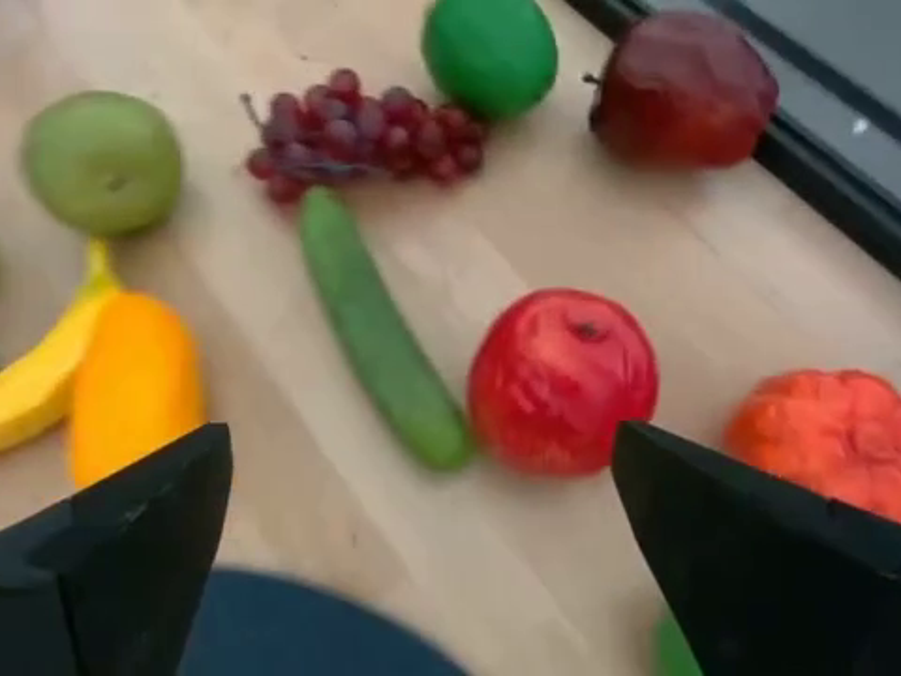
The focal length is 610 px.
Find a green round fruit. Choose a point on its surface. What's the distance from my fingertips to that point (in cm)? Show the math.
Where the fingertips would meet: at (421, 444), depth ~ 10.9 cm
Green round fruit: at (487, 40), depth ~ 32.2 cm
Forward = object depth - fingertip depth = 32.2 - 10.9 = 21.3 cm
Right of the fingertips ~ 5.6 cm
Down from the fingertips ~ -17.9 cm
Total distance = sqrt(forward**2 + right**2 + down**2) = sqrt(21.3**2 + 5.6**2 + (-17.9)**2) = 28.4 cm
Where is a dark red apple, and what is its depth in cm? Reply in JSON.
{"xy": [684, 109], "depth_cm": 29.2}
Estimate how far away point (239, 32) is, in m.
0.411
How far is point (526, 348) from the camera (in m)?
0.242
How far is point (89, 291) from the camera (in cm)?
31.5
